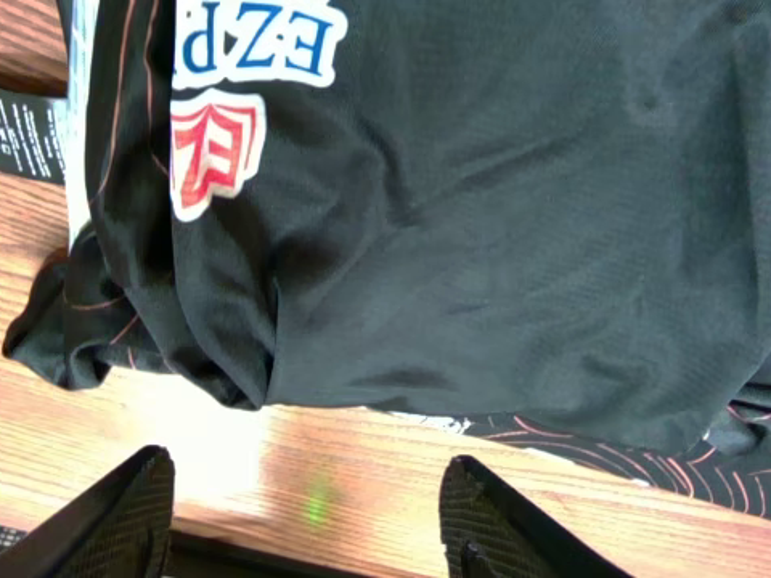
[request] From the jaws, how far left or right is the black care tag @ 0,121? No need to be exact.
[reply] 9cm left.
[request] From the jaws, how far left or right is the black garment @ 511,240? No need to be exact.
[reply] 6cm right.
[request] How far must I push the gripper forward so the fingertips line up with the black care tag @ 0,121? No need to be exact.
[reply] 8cm.
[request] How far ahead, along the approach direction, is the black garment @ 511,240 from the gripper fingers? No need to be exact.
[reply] 7cm.
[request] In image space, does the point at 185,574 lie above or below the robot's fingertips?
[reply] Below.
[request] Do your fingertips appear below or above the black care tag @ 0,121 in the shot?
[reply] Below.
